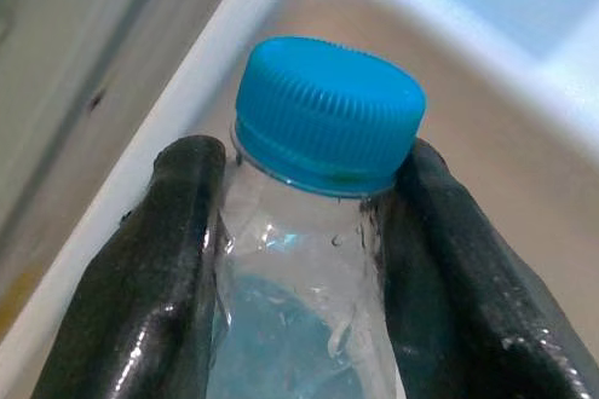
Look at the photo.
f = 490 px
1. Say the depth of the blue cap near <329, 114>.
7.1cm.
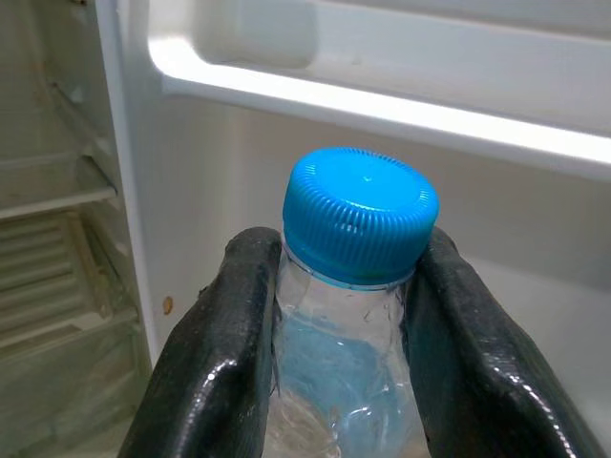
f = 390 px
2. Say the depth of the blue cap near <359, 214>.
6.9cm.
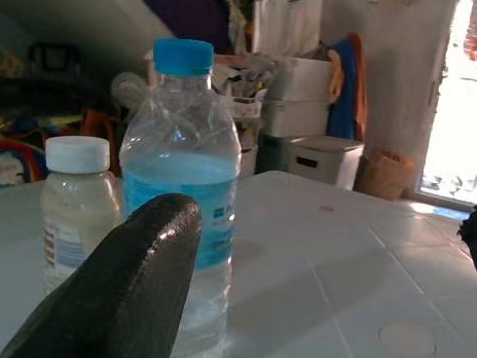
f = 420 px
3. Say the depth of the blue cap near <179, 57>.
21.3cm.
